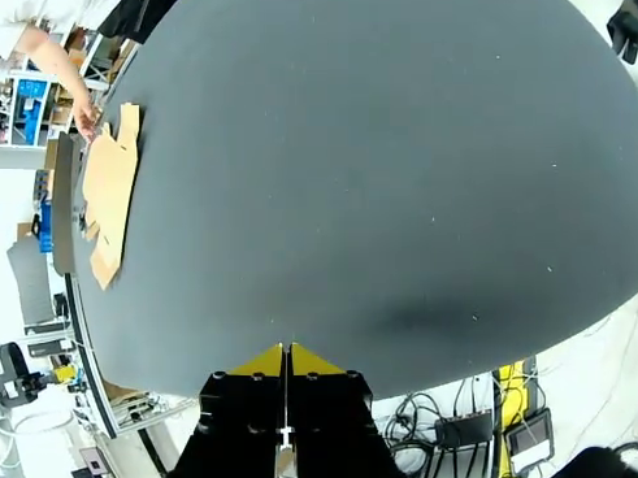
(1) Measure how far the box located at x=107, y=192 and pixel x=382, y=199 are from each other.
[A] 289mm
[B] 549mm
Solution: B
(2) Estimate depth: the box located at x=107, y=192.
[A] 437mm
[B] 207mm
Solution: A
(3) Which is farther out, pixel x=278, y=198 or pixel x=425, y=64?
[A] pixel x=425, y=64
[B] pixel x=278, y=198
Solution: B
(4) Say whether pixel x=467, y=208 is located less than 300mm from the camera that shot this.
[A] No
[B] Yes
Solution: B
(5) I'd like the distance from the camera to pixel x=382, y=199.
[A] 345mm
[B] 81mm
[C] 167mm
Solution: C
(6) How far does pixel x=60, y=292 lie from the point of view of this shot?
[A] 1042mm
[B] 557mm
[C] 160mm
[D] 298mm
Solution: A
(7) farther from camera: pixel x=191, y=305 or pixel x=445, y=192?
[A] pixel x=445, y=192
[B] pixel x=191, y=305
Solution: B
